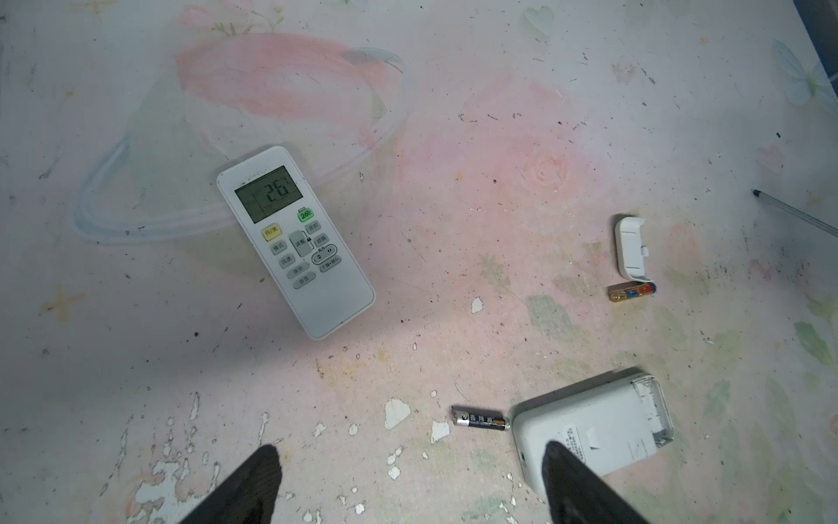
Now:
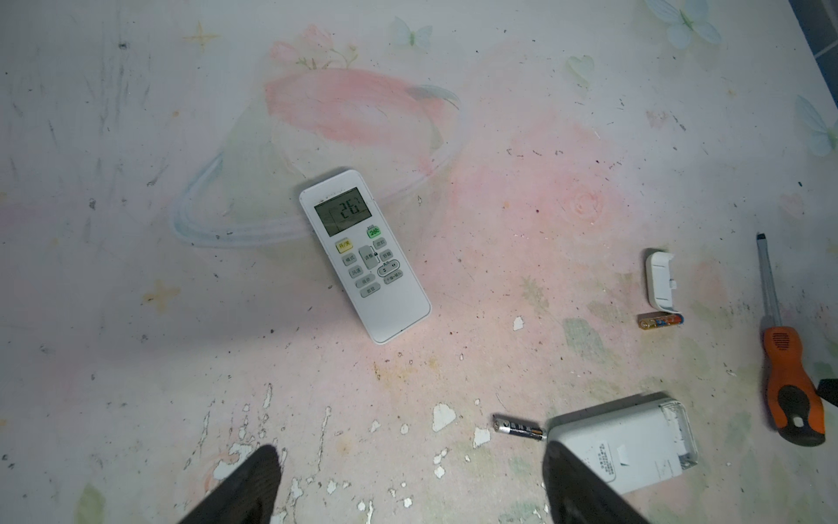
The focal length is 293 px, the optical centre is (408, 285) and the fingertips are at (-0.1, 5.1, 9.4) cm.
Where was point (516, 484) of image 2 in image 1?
[479, 478]
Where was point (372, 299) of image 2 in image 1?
[306, 290]
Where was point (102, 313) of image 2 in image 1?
out of view
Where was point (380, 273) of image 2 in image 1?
[314, 260]
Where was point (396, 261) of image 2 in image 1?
[332, 246]
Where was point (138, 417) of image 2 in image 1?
[42, 442]
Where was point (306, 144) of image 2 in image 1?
[227, 121]
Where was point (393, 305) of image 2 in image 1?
[331, 294]
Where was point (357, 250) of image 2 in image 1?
[288, 236]
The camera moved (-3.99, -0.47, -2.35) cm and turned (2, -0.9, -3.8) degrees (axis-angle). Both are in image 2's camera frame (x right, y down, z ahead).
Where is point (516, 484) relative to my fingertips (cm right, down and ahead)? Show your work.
In image 1: (479, 478)
Lens distortion: small
Without the rotation = (479, 478) rotated by (-2, 0.9, 3.8) degrees = (472, 498)
Shift in x = 472 - 516 = -44 px
Pixels from centre = 472 - 408 = 64 px
Depth = (focal length * move right - pixels from centre * move ahead) / shift = (293 * (-3.99) - 64 * (-2.35)) / (-44) = (-1169.07 - (-150.4)) / (-44) = -1018.67 / (-44) = 23.2 cm
Right of the camera ~ 8.6 cm
Down from the camera ~ 14.6 cm
From the fingertips = (right, down, depth) - fingertips = (8.6, 14.6, 23.2) - (-0.1, 5.1, 9.4) = (8.7, 9.5, 13.8) cm
If I closed now, would that point be between the fingertips? no
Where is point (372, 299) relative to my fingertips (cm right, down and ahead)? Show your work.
In image 1: (306, 290)
Lens distortion: small
Without the rotation = (306, 290) rotated by (-2, 0.9, 3.8) degrees = (311, 294)
Shift in x = 311 - 372 = -61 px
Pixels from centre = 311 - 408 = -97 px
Depth = (focal length * move right - pixels from centre * move ahead) / shift = (293 * (-3.99) - (-97) * (-2.35)) / (-61) = (-1169.07 - 227.95) / (-61) = -1397.02 / (-61) = 22.9 cm
Right of the camera = (x - centre x) * depth / focal length = (372 - 408) * 22.9 / 293 = -2.8 cm
Down from the camera = (y - centre y) * depth / focal length = (299 - 285) * 22.9 / 293 = 1.1 cm
From the fingertips = (right, down, depth) - fingertips = (-2.8, 1.1, 22.9) - (-0.1, 5.1, 9.4) = (-2.7, -4.0, 13.5) cm
If I closed now, would that point be between the fingertips? no
